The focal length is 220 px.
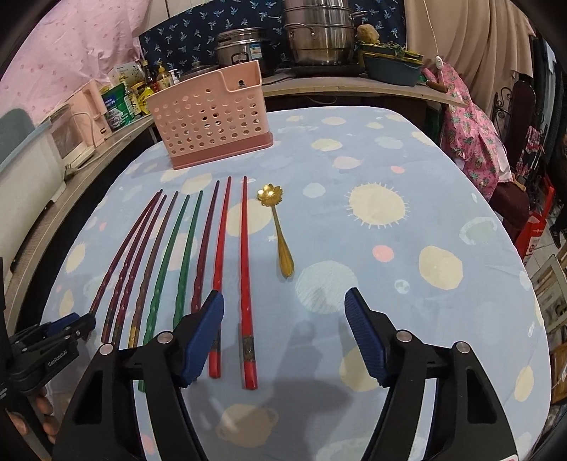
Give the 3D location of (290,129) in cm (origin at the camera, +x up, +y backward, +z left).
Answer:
(20.3, -37.4, -1.0)

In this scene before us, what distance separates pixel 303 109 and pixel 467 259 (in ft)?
1.50

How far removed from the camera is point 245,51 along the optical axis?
2.067 ft

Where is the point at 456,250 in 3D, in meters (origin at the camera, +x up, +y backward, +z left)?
(-0.012, -0.162, -0.163)

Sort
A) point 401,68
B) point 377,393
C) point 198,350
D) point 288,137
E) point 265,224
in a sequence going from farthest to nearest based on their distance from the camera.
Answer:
1. point 401,68
2. point 288,137
3. point 265,224
4. point 377,393
5. point 198,350

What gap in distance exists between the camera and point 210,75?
0.761 ft

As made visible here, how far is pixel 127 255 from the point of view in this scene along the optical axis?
0.723 feet

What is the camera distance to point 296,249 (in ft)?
0.63

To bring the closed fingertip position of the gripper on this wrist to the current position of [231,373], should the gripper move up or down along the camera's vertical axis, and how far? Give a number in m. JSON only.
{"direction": "down", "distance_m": 0.059}

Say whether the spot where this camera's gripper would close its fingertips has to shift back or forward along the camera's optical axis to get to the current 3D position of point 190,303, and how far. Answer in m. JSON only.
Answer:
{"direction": "forward", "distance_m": 0.043}

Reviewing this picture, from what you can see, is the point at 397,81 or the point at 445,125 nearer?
the point at 397,81

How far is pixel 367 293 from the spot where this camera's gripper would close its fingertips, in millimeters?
68

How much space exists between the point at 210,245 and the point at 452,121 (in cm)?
92.9

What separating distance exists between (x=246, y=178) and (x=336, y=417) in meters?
0.27

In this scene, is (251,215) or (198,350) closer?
(198,350)

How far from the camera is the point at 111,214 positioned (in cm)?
29.5

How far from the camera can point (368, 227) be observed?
19.7 centimetres

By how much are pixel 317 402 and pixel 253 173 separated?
264mm

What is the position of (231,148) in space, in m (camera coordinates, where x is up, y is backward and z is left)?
(0.146, -0.327, 0.087)

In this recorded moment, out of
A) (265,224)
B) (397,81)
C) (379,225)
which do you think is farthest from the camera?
(397,81)

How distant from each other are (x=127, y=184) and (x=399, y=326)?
49.6 centimetres

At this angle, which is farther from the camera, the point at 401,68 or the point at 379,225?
the point at 401,68

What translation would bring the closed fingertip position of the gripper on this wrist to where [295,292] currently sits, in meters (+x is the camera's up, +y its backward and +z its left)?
(-0.005, -0.038, -0.007)

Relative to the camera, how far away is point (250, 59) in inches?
26.01

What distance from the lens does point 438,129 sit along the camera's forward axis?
64.9cm

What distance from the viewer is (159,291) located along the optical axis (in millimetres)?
182

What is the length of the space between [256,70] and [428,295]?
37.8 centimetres
